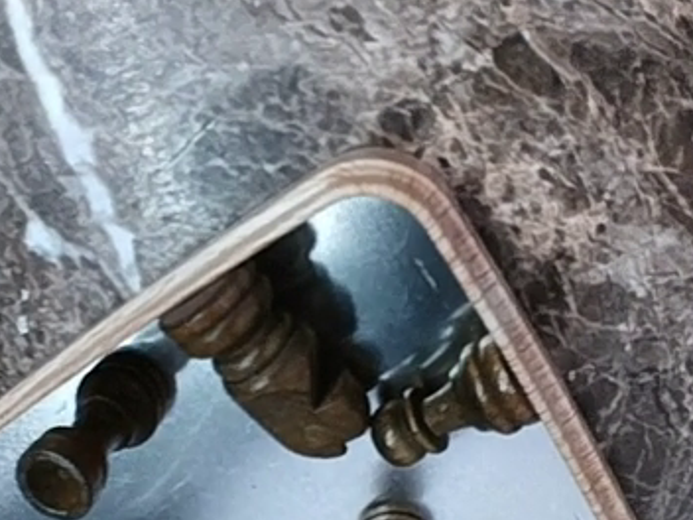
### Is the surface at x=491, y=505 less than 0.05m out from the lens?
No

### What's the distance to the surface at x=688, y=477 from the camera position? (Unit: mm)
114mm

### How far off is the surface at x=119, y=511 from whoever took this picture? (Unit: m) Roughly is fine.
0.13m

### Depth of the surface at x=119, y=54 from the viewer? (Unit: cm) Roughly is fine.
10cm

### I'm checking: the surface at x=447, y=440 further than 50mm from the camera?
Yes

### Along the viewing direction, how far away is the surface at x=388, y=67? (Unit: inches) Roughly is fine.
4in

